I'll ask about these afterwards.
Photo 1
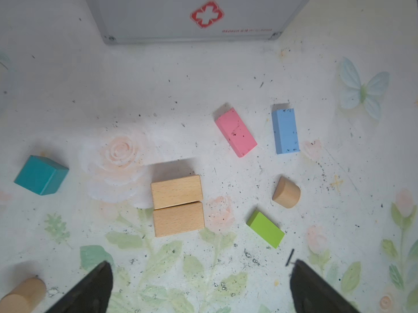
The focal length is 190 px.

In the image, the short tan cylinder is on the right.
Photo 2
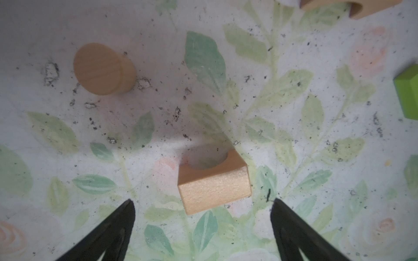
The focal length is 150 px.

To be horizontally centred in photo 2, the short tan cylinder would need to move right.
